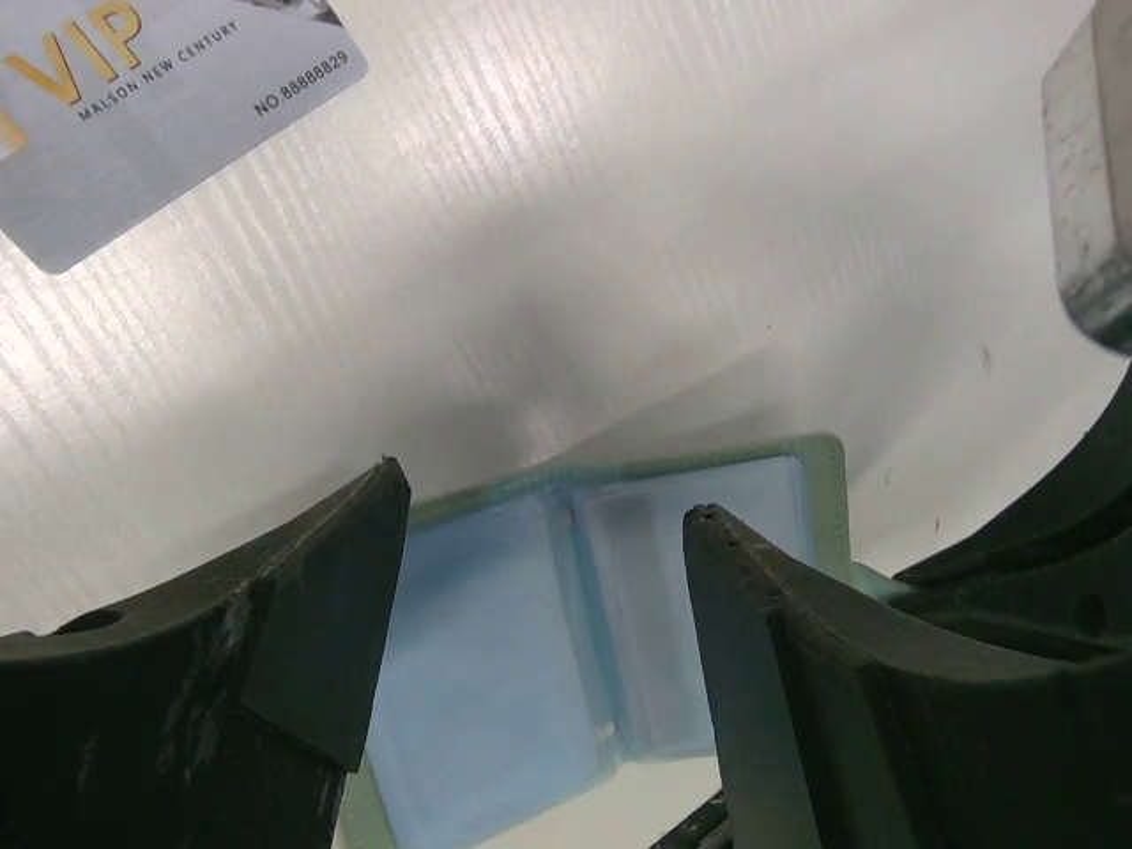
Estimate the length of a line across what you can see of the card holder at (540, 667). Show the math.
Actual span: about 9.0 cm
Edges: (565, 471), (650, 759)
Apparent span = sqrt((650 - 565)^2 + (759 - 471)^2) = 300 px
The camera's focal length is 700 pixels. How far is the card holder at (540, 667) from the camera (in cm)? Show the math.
Depth = focal length * actual span / apparent span = 700 * 9.0 / 300 = 21.0 cm
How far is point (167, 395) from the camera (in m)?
0.156
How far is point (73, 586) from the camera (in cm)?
15.5
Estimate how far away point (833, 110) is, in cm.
21.4
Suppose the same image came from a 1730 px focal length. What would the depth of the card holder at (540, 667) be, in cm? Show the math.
Depth = focal length * actual span / apparent span = 1730 * 9.0 / 300 = 51.9 cm
